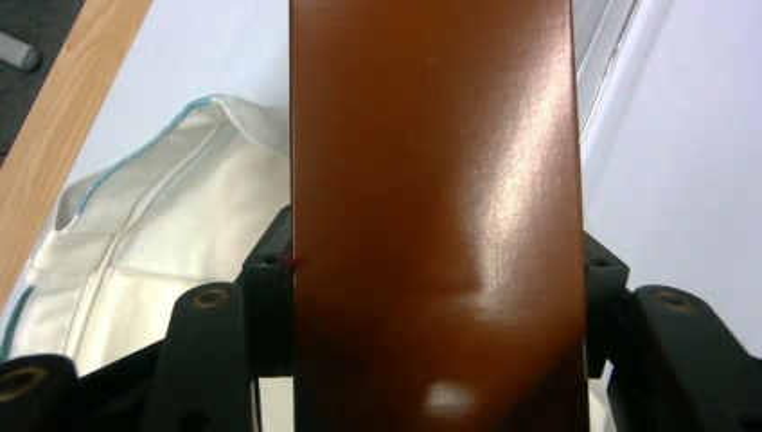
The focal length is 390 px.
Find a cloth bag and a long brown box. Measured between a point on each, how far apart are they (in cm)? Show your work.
Cloth bag: pixel (162, 220), depth ≈ 23.8 cm
Long brown box: pixel (441, 279), depth ≈ 7.4 cm
Gap across the image ≈ 14.6 cm
Depth gap = 23.8 − 7.4 = 16.4 cm
Distance = √(gap across the image² + depth gap²) = √(14.6² + 16.4²) = 22.0 cm
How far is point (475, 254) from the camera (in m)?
0.074
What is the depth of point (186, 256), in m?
0.248
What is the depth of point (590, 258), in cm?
8.0
